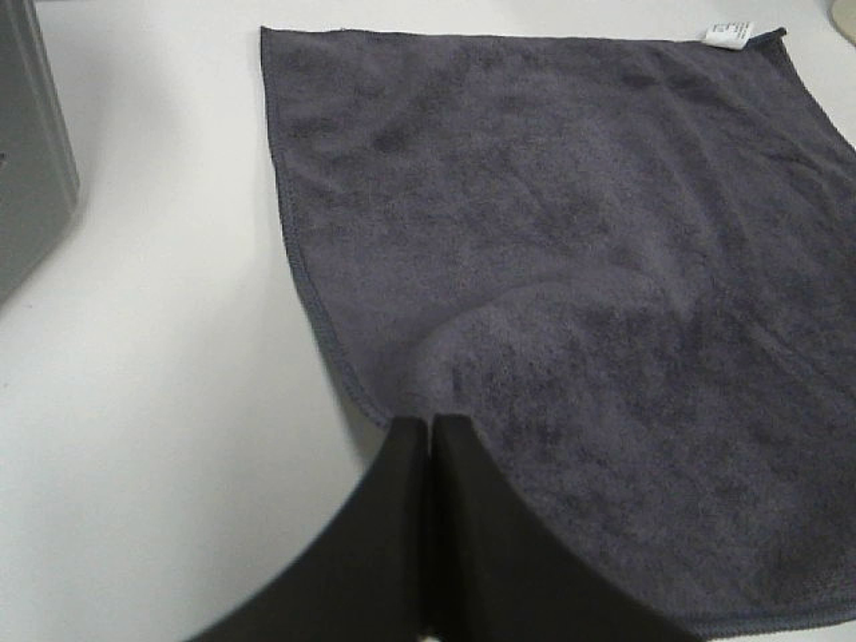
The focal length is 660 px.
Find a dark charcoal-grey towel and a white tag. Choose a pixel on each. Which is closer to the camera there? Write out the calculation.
Dark charcoal-grey towel: pixel (581, 244), depth: about 30.3 cm
White tag: pixel (732, 34), depth: about 42.5 cm
Depths: 30.3 < 42.5
Closer: dark charcoal-grey towel
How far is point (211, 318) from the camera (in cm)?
25.0
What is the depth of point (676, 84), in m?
0.396
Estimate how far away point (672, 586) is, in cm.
22.2
